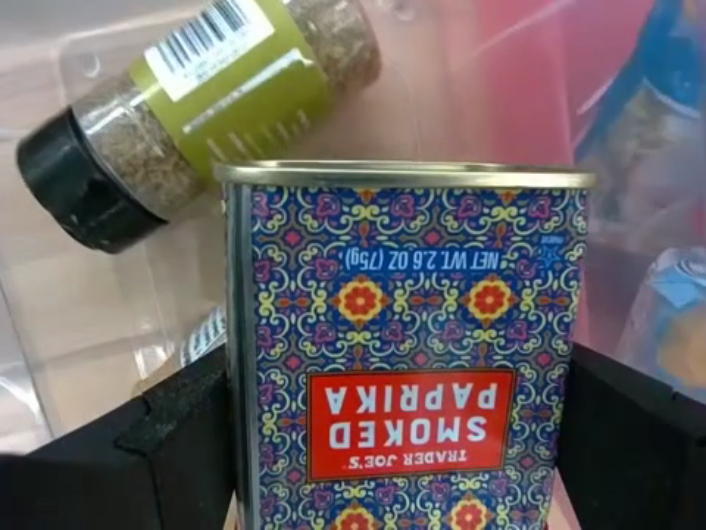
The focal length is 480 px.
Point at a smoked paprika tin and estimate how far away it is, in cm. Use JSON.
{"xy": [408, 354], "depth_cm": 7.6}
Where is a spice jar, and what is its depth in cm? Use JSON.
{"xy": [187, 109], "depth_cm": 13.0}
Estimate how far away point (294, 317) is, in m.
0.073
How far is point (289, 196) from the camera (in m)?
0.070
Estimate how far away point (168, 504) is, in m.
0.063
